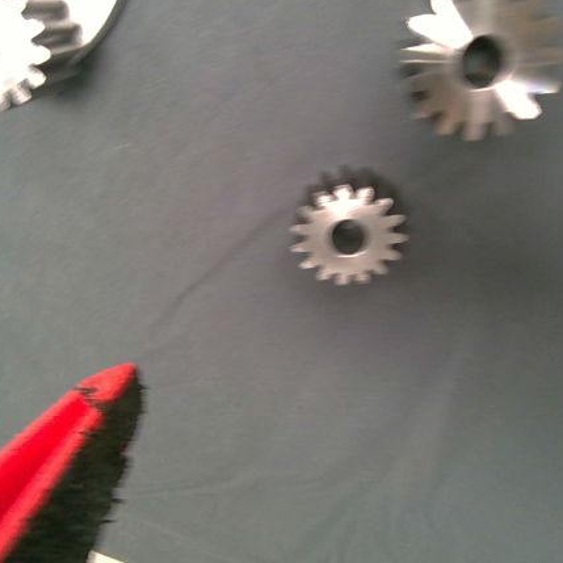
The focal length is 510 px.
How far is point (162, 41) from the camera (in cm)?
18.5
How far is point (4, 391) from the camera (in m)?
0.27
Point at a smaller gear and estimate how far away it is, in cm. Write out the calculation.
Position in the image: (349, 234)
Edges: (306, 206), (389, 261)
Apparent size = √((389 - 306)² + (261 - 206)²) = 100 px
Physical size ≈ 3.8 cm
Depth = focal length × physical size / apparent size = 510 × 3.8 / 100 = 19.4 cm
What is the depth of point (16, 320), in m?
0.25
